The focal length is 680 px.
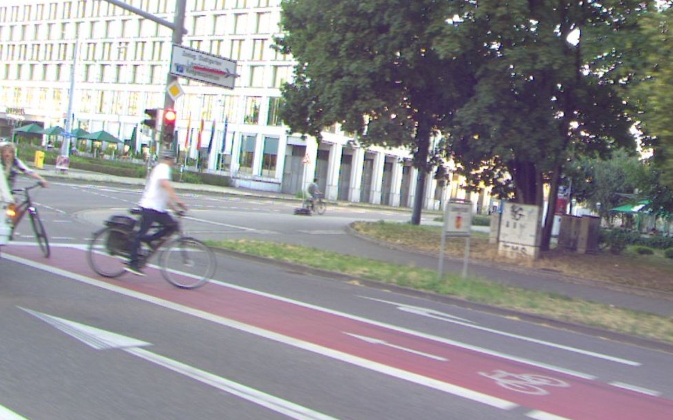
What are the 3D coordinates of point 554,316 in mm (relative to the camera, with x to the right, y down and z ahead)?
(3577, 1700, 10867)

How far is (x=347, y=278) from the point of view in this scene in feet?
44.9

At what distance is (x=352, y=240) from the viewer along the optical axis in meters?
22.1

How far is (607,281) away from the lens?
1615 cm

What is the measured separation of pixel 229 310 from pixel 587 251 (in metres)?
16.5

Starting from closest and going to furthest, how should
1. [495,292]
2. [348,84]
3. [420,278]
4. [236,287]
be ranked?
[236,287] → [495,292] → [420,278] → [348,84]

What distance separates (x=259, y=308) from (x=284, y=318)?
26.0 inches

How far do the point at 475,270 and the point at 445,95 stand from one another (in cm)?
445

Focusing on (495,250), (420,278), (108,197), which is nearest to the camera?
(420,278)

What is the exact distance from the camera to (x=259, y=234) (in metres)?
21.7

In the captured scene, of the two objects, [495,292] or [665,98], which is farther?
[495,292]

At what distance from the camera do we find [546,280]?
1626 cm

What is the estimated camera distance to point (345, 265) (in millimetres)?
15075

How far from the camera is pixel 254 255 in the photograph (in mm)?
15793

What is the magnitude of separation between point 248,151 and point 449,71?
62.3m

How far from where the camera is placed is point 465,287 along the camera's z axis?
12871 millimetres

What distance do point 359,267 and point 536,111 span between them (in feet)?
18.2

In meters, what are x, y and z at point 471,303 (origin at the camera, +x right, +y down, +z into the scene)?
(2.35, 1.56, 11.72)

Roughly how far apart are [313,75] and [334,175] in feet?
192

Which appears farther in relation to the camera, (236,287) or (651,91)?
(236,287)

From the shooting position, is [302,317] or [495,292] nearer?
[302,317]

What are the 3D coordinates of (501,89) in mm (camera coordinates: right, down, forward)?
(3799, -2718, 15505)

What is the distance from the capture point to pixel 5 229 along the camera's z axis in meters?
9.49
